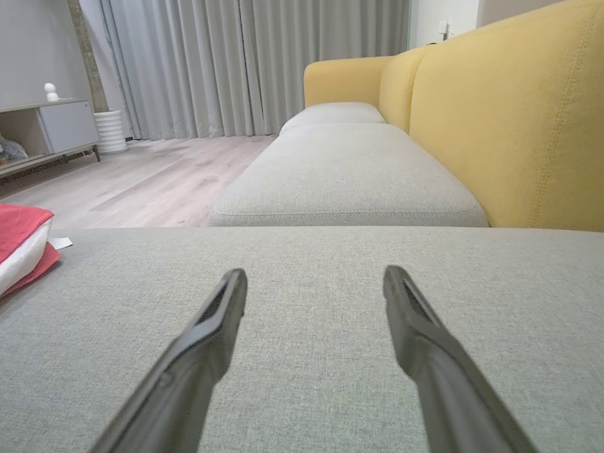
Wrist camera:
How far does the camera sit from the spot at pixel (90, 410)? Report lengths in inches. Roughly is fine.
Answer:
~8 in
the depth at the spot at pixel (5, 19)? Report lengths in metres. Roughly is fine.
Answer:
~2.41 m
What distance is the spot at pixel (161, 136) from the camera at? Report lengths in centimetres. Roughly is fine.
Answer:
~385 cm
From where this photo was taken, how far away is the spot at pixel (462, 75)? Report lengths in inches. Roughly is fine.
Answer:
~34 in
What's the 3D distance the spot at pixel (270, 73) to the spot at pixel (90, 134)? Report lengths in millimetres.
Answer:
~1749 mm
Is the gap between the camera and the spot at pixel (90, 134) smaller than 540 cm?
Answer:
yes
